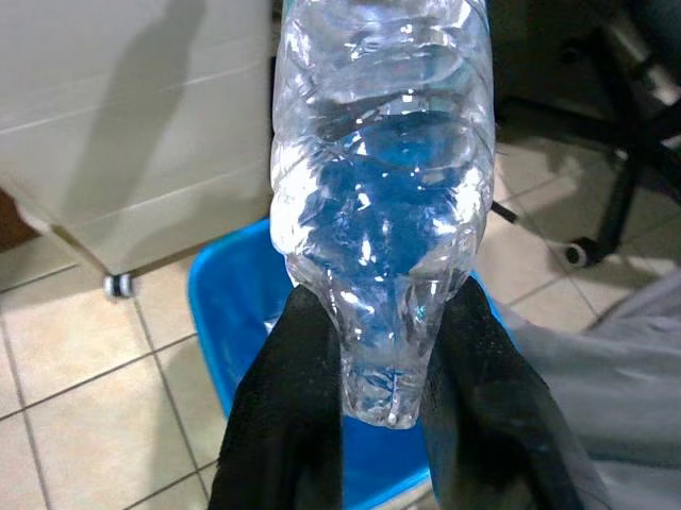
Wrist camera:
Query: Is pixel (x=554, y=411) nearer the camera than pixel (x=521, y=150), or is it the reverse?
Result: pixel (x=554, y=411)
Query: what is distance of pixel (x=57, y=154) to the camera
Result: approximately 15.1 inches
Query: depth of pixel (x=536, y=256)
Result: approximately 36.1 inches
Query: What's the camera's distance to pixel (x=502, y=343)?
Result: approximately 2.6 inches
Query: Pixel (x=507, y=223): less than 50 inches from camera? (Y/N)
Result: Y
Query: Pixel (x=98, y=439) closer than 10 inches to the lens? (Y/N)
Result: N
